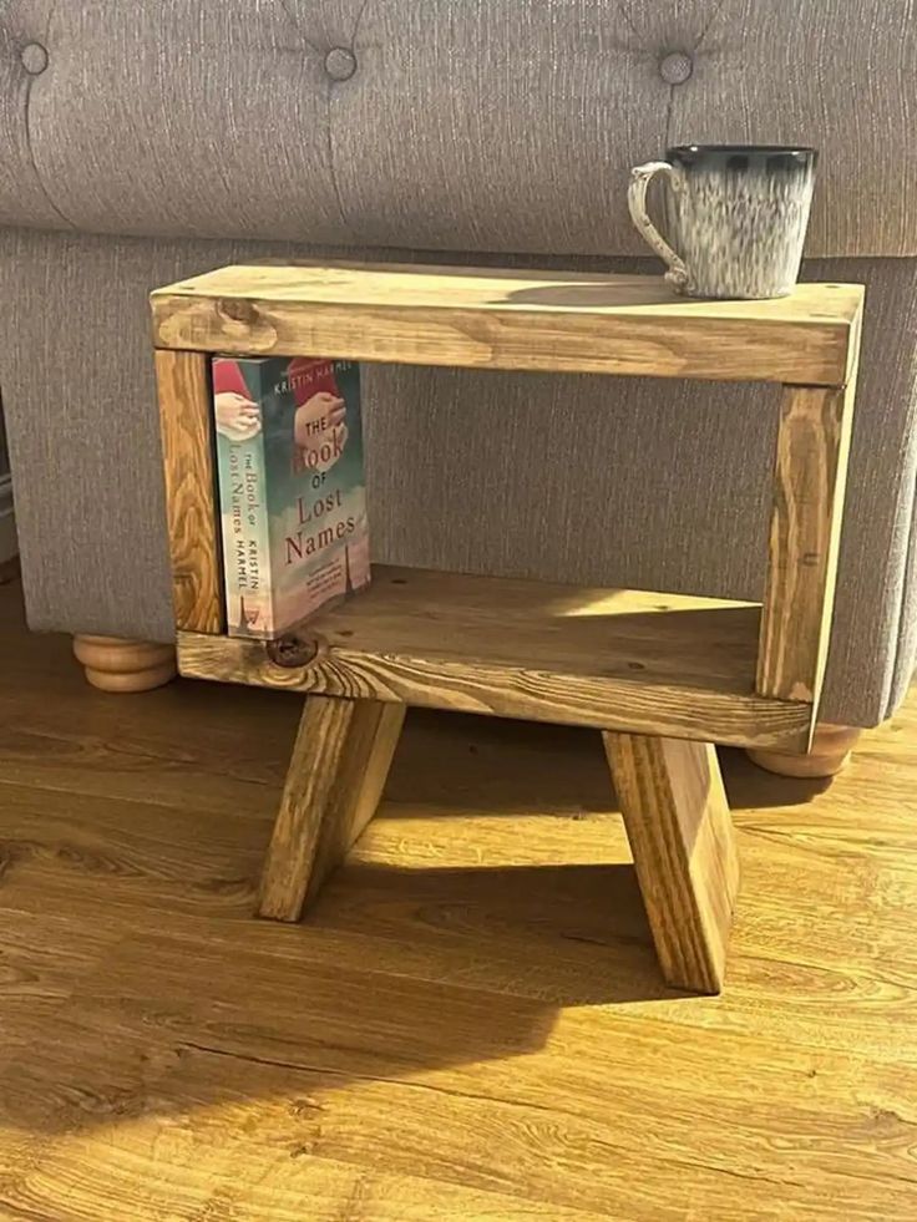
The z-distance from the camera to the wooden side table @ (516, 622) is 1.68 m.
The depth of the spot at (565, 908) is 1.75 m.
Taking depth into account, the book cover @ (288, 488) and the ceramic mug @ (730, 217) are 0.38 m apart.
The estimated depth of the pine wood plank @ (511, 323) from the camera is 1.49 m.
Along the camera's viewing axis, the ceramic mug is 1.50 m out.
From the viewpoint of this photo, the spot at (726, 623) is 1.68 m away.
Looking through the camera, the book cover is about 1.64 m away.
